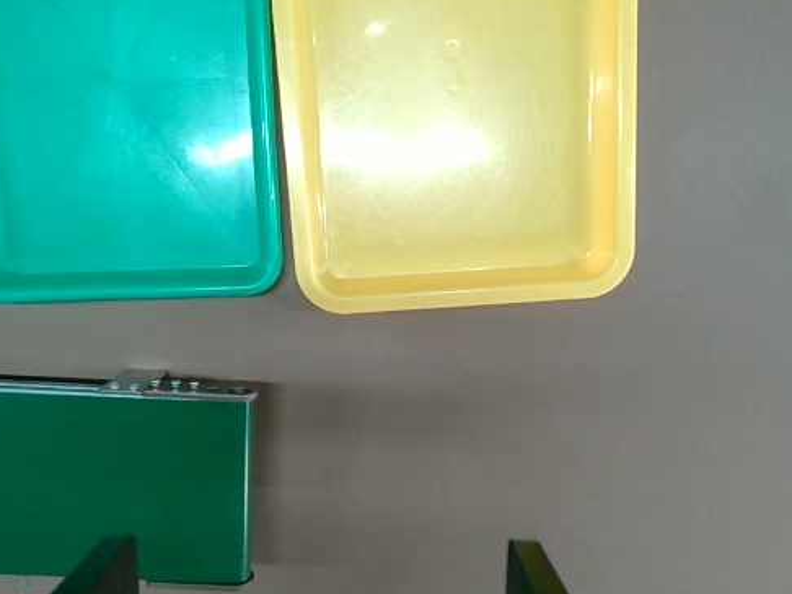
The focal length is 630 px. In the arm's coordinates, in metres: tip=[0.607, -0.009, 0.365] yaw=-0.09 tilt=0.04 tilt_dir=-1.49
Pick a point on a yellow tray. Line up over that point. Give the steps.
Yellow tray: pixel (457, 67)
Spot straight below the gripper: (349, 332)
Error right in the picture ≈ 0.088 m
Error up in the picture ≈ 0.210 m
Picture right, in the arm's axes = (cos(yaw), sin(yaw)) = (cos(-0.09), sin(-0.09)) = (0.996, -0.090)
Picture up, in the arm's axes = (-sin(yaw), cos(yaw)) = (0.090, 0.996)
Move = error right × picture right + error up × picture up = 0.088 × (0.996, -0.090) + 0.210 × (0.090, 0.996) = (0.107, 0.201) m
Target = tip + move = (0.607, -0.009) + (0.107, 0.201) = (0.714, 0.192) m
Length of the move = √(0.107² + 0.201²) = 0.228 m
Already lined up (within 0.02 m)? 0.228 ≥ 0.02, so no
